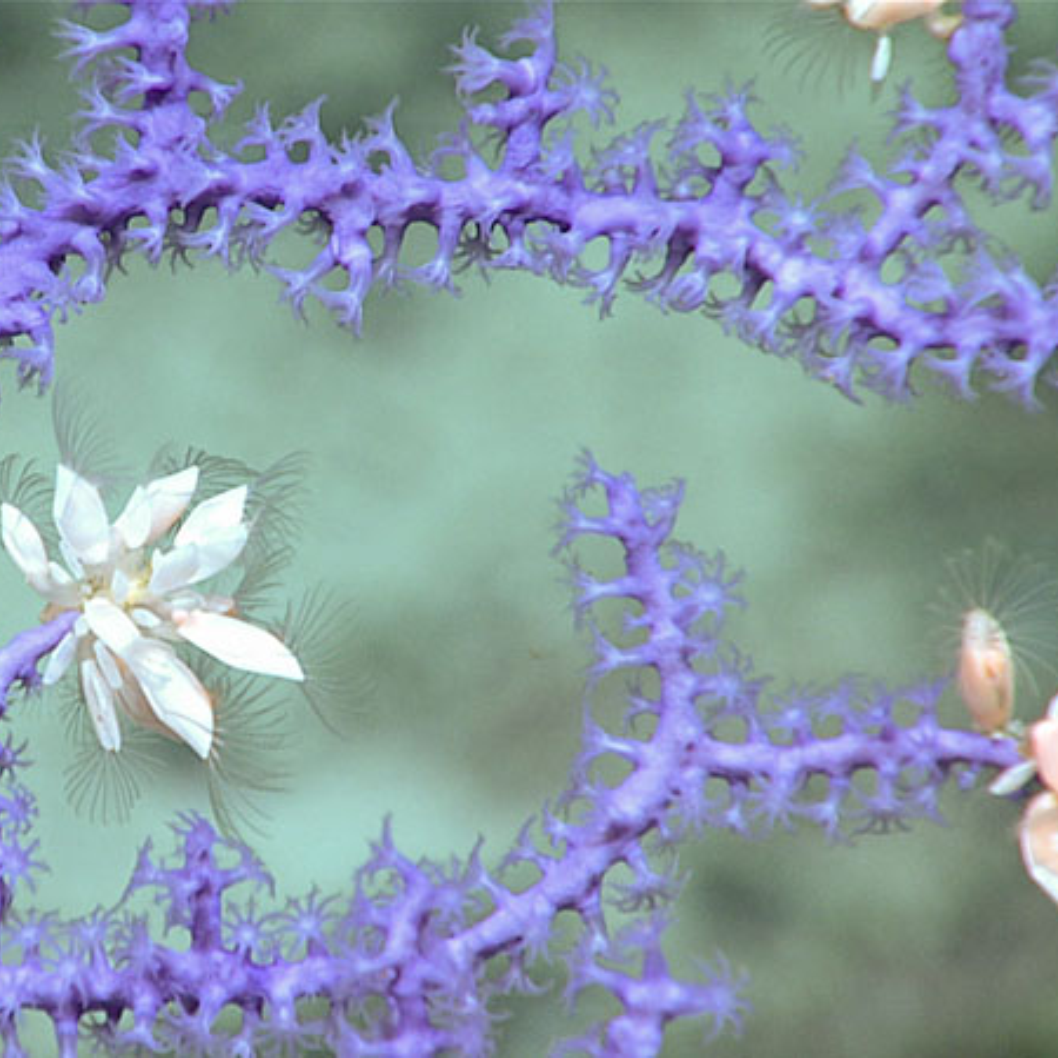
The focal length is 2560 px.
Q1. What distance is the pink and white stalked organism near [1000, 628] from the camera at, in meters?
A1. The pink and white stalked organism near [1000, 628] lies at roughly 0.450 meters from the camera.

